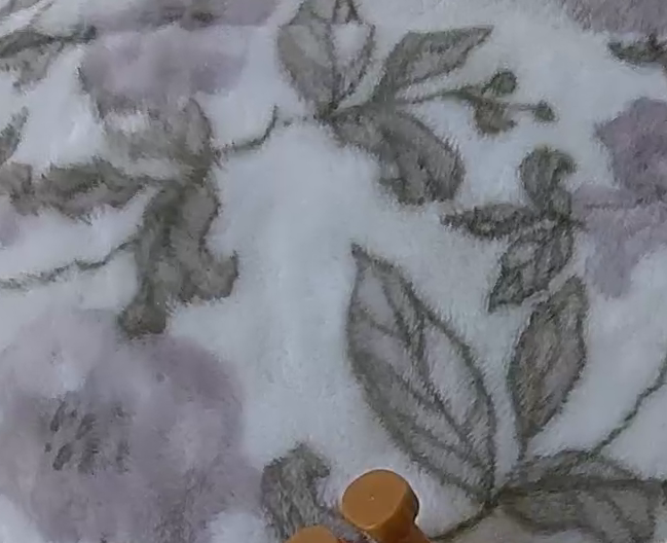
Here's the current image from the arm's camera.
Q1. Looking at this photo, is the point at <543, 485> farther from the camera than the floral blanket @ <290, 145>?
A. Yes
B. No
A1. B. No

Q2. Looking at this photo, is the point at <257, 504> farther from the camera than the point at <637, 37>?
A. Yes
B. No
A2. B. No

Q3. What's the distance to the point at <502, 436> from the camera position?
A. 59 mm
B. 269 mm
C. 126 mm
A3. C. 126 mm

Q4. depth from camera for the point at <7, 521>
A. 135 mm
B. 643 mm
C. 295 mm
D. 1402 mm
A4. A. 135 mm

